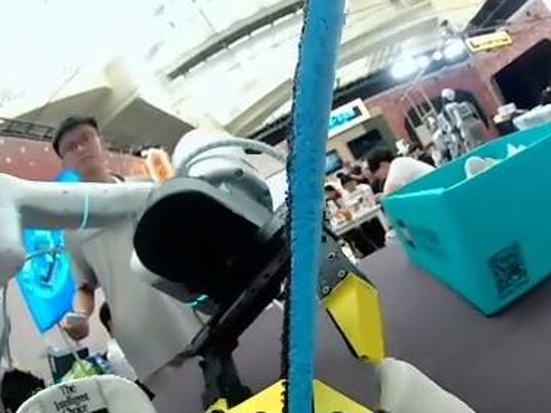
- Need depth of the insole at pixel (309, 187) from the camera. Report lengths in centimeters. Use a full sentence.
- The camera sees the insole at pixel (309, 187) at a depth of 6.3 centimetres.
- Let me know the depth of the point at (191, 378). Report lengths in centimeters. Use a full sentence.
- In this image, the depth of the point at (191, 378) is roughly 58.8 centimetres.
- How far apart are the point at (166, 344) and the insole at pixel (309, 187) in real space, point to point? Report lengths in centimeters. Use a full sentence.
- The estimated distance from the insole at pixel (309, 187) to the point at (166, 344) is 98.0 centimetres.
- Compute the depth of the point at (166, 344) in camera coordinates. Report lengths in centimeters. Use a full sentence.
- In camera coordinates, the point at (166, 344) has a depth of 86.8 centimetres.
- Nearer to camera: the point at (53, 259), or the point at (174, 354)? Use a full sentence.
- The point at (53, 259) and the point at (174, 354) differ in depth, and the closer of them is the point at (174, 354).
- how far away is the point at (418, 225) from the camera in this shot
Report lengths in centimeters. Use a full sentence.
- The scene depth at the point at (418, 225) is 39.2 centimetres.
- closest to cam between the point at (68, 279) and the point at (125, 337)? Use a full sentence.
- Weighing the point at (68, 279) against the point at (125, 337) for camera distance, the nearer is the point at (125, 337).
